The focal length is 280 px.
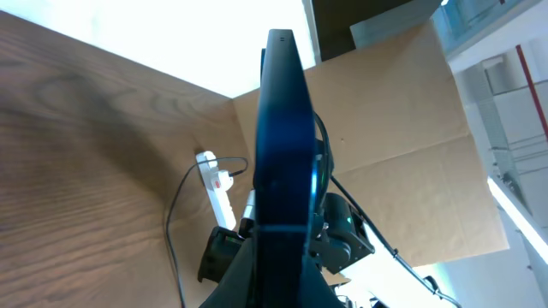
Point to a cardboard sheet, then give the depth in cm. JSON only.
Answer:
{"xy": [402, 146], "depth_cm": 97.7}

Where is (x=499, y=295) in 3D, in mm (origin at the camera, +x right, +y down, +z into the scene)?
(2618, 1657, 3229)

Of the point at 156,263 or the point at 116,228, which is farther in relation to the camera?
the point at 156,263

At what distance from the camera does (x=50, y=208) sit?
0.323m

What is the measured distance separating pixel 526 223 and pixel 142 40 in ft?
12.040

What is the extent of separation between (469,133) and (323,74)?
1.759 feet

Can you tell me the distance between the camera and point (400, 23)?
96.8 centimetres

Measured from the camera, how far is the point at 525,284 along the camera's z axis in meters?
3.170

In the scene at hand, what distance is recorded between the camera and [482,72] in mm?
3050

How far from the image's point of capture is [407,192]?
986 millimetres

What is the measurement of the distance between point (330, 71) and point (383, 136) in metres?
0.302

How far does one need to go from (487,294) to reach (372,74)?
3.691 meters

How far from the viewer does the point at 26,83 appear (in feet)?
1.117

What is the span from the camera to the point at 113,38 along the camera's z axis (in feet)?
1.571

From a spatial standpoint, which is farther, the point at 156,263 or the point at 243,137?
the point at 243,137

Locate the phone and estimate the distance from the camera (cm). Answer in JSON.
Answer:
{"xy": [282, 146], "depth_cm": 5.3}

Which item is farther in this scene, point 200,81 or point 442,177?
point 442,177

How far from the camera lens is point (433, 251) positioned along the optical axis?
0.978 metres

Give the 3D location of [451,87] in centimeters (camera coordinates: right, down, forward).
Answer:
(59.0, -22.5, 92.8)
